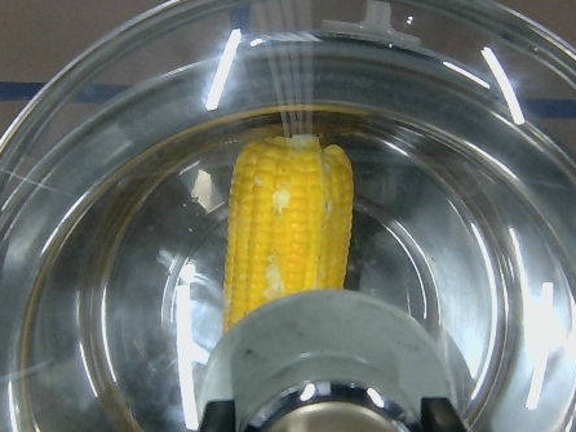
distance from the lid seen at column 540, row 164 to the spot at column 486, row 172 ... 1.8 cm.
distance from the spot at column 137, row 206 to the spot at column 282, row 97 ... 9.8 cm.
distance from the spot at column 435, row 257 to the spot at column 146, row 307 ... 14.4 cm.
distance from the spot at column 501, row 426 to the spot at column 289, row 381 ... 17.3 cm.
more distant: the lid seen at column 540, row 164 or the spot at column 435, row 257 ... The spot at column 435, row 257.
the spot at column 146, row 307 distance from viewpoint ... 28.9 cm.
